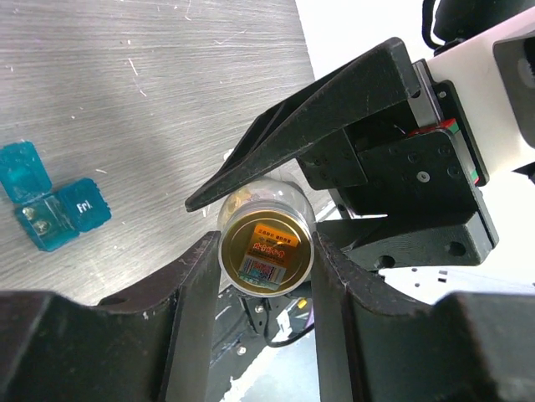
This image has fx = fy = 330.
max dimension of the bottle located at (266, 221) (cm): 5.7
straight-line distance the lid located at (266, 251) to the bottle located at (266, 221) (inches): 0.5
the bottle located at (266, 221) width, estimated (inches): 1.4
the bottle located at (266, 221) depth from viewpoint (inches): 5.2
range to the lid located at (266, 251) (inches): 5.3
